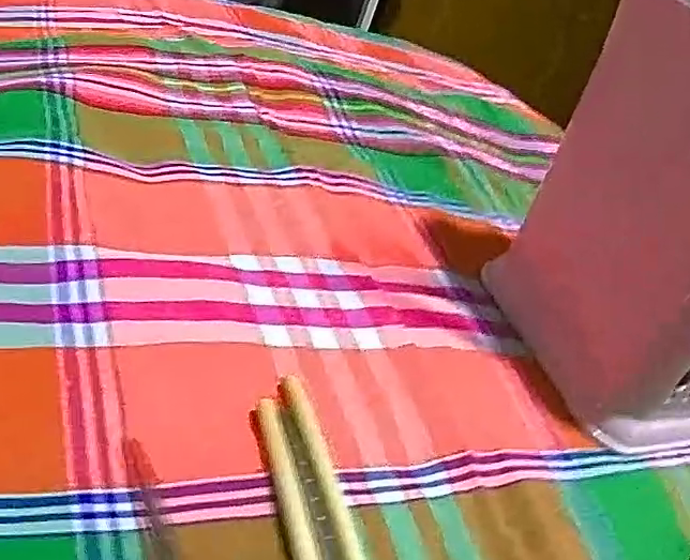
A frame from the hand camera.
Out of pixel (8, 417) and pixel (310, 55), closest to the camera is pixel (8, 417).
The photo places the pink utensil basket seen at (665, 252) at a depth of 19 cm.
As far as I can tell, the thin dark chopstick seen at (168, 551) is 12 cm from the camera.
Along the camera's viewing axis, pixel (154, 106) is 27 cm out.
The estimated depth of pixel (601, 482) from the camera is 20 cm.
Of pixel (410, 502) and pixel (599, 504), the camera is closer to pixel (410, 502).
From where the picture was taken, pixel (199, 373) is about 16 cm away.
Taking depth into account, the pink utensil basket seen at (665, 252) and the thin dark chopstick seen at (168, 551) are 17 cm apart.
